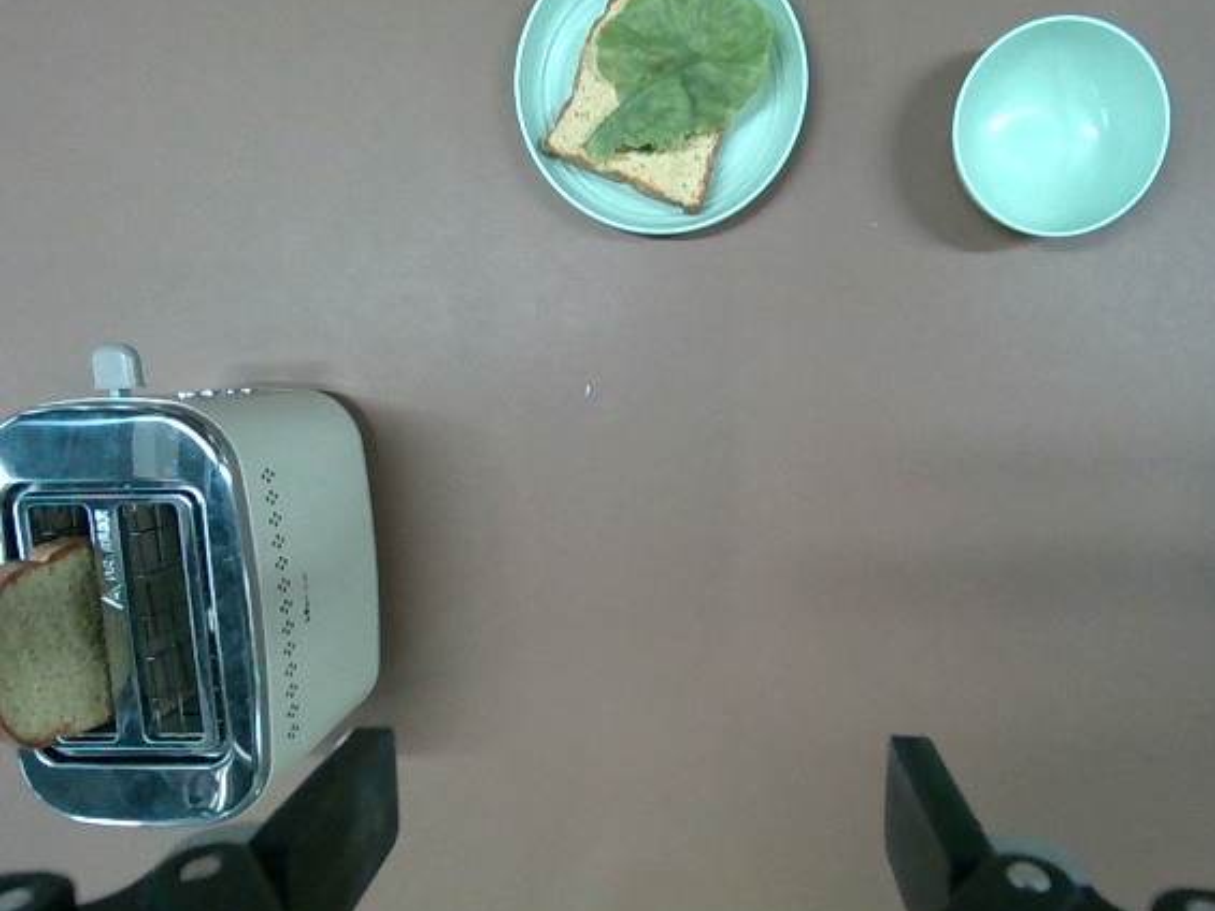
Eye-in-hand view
true width of the green bowl seen at (1063, 108) - 13cm
